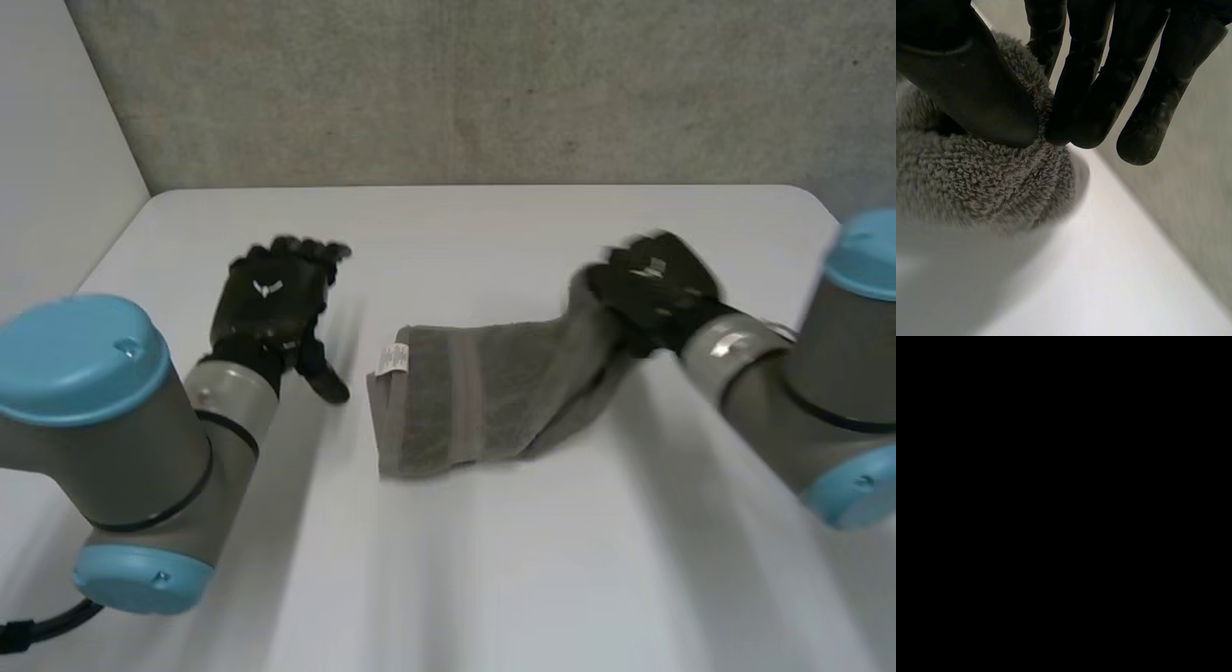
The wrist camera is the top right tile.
The surface at (1002, 13) vs the surface at (1187, 283), which is nearer the lens? Between the surface at (1002, 13) and the surface at (1187, 283), the one closer to the camera is the surface at (1187, 283).
Say how far the surface at (1187, 283) is from the surface at (1002, 13). Measured in 3D, the distance from the surface at (1187, 283) to the surface at (1002, 13) is 82.0 cm.
Using depth, how far is the surface at (1181, 190) from the surface at (1222, 124)? The 3D distance between the surface at (1181, 190) and the surface at (1222, 124) comes to 14.8 cm.
